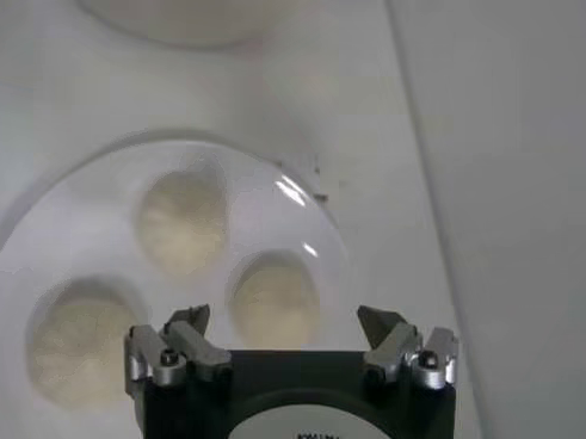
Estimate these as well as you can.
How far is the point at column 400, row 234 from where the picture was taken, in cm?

43 cm

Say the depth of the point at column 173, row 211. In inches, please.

13 in

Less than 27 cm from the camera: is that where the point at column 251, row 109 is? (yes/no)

no

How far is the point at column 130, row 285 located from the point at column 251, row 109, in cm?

20 cm

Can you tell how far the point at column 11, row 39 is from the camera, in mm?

314 mm

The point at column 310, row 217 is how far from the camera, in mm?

381 mm

